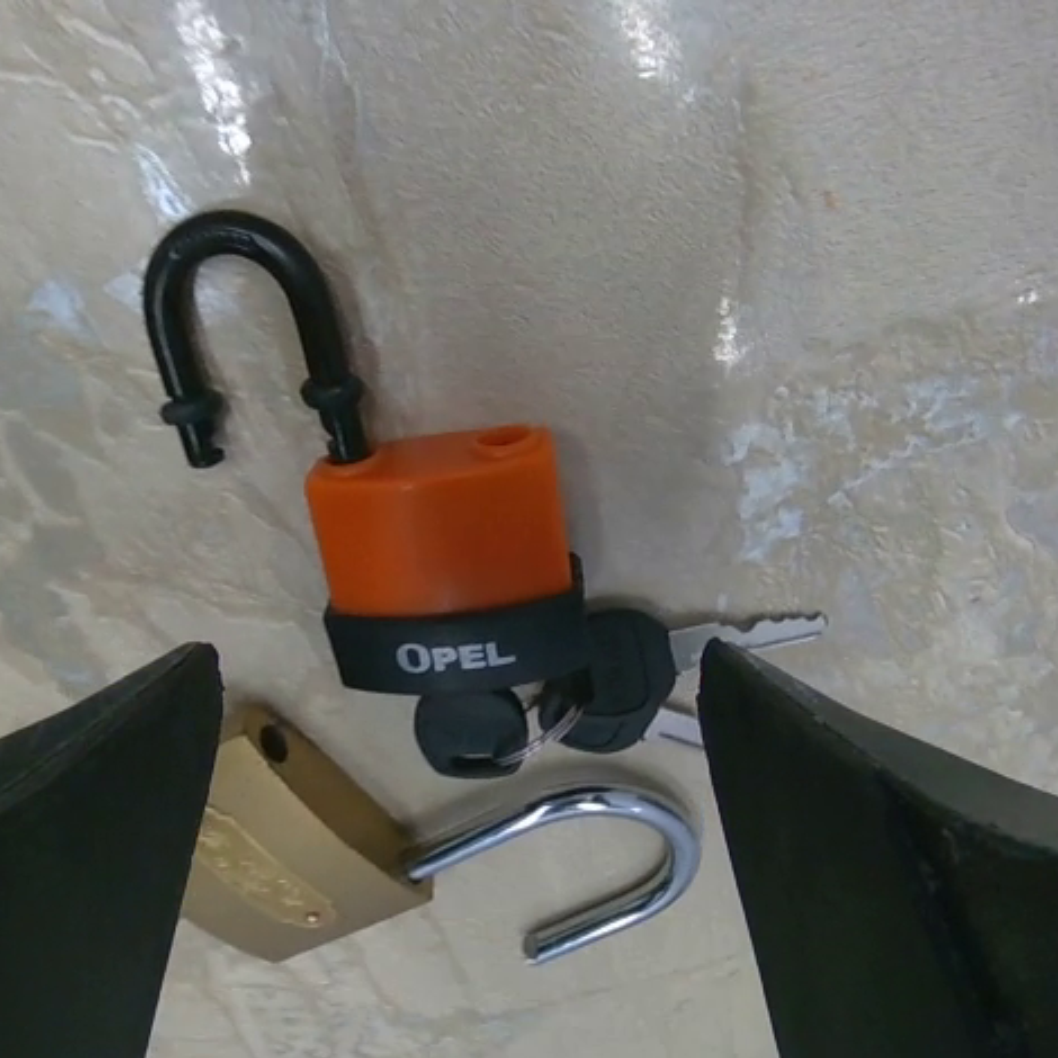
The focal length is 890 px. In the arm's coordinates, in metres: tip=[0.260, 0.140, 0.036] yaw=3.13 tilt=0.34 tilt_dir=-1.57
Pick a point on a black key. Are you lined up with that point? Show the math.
Black key: at (464, 732)
Spot straight below the gripper: (457, 654)
Offset right in the picture ≈ 0.001 m
Offset up in the picture ≈ -0.025 m
Picture right, in the arm's axes = (cos(yaw), sin(yaw)) = (cos(3.13), sin(3.13)) = (-1.000, 0.012)
Picture up, in the arm's axes = (-sin(yaw), cos(yaw)) = (-0.012, -1.000)
Move = offset right · picture right + offset up · picture up = 0.001 · (-1.000, 0.012) + (-0.025) · (-0.012, -1.000) = (-0.001, 0.025) m
Goal = tip + move = (0.260, 0.140) + (-0.001, 0.025) = (0.259, 0.165) m
Length of the move = √((-0.001)² + 0.025²) = 0.025 m
Lined up (within 0.02 m)? 0.025 ≥ 0.02, so no
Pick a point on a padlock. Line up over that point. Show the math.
Padlock: at (305, 865)
Spot straight below the gripper: (457, 654)
Offset right in the picture ≈ -0.034 m
Offset up in the picture ≈ -0.067 m
Picture right, in the arm's axes = (cos(yaw), sin(yaw)) = (cos(3.13), sin(3.13)) = (-1.000, 0.012)
Picture up, in the arm's axes = (-sin(yaw), cos(yaw)) = (-0.012, -1.000)
Move = offset right · picture right + offset up · picture up = -0.034 · (-1.000, 0.012) + (-0.067) · (-0.012, -1.000) = (0.035, 0.067) m
Goal = tip + move = (0.260, 0.140) + (0.035, 0.067) = (0.295, 0.207) m
Length of the move = √(0.035² + 0.067²) = 0.076 m
Already lined up (within 0.02 m)? 0.076 ≥ 0.02, so no
